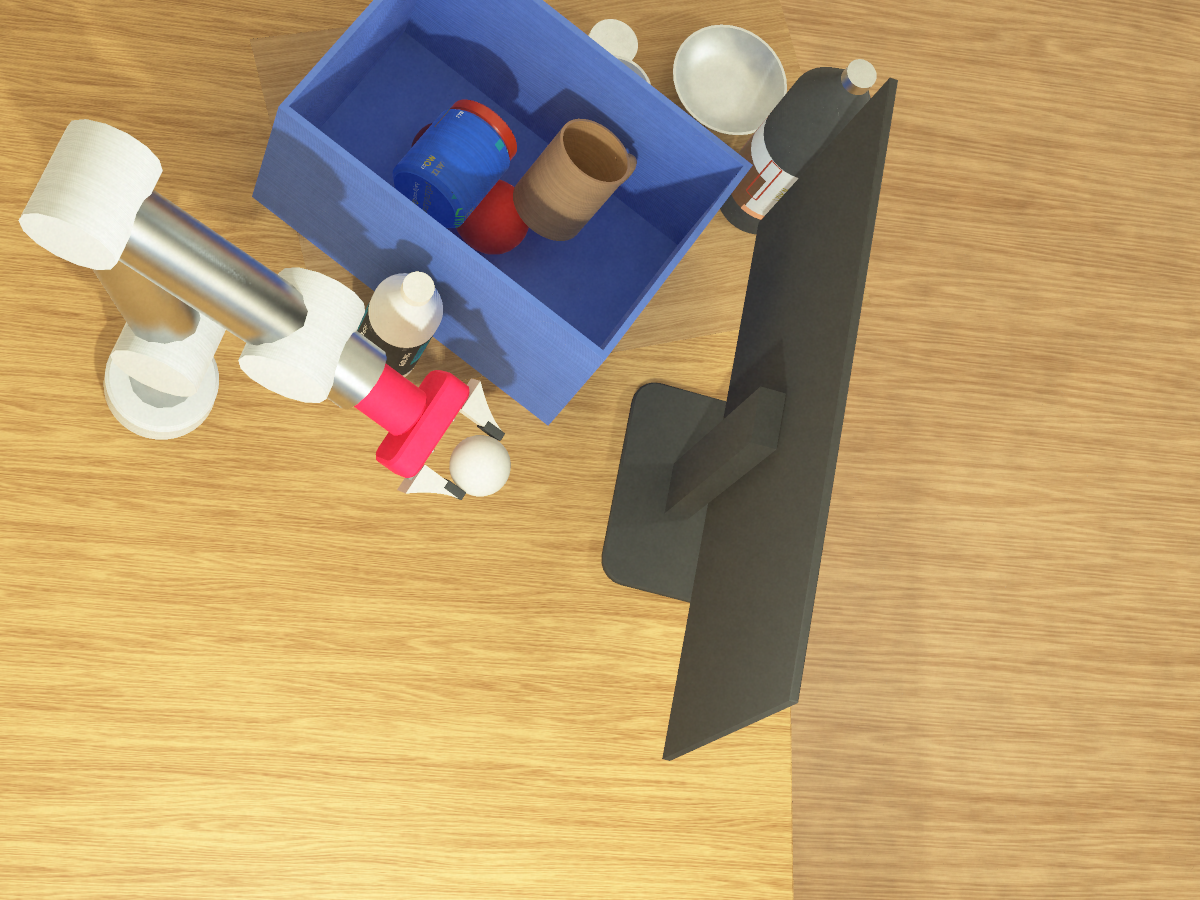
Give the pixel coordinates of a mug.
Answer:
(572, 179)

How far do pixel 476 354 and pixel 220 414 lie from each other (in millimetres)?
261

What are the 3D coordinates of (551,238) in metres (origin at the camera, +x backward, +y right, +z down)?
(-2.162, -0.049, -0.213)

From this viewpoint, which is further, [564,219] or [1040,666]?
[1040,666]

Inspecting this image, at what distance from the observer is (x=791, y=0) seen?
125.53 inches

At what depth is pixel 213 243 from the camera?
5.817 feet

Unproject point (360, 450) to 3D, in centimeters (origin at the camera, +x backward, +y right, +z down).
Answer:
(-213.5, -23.8, 0.1)

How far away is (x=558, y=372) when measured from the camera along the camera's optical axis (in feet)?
6.805

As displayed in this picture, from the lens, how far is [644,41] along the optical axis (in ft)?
7.691

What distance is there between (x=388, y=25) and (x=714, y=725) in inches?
30.69

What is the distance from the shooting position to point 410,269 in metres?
2.088

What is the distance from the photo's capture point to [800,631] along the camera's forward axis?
1745mm

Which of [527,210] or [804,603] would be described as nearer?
[804,603]

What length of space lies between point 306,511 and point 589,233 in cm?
43.0

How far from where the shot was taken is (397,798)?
2052 mm

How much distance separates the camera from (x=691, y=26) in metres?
2.365

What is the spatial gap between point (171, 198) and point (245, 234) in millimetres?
81

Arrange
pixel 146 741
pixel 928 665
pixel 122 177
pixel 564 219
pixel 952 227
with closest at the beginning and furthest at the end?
pixel 122 177 < pixel 146 741 < pixel 564 219 < pixel 928 665 < pixel 952 227
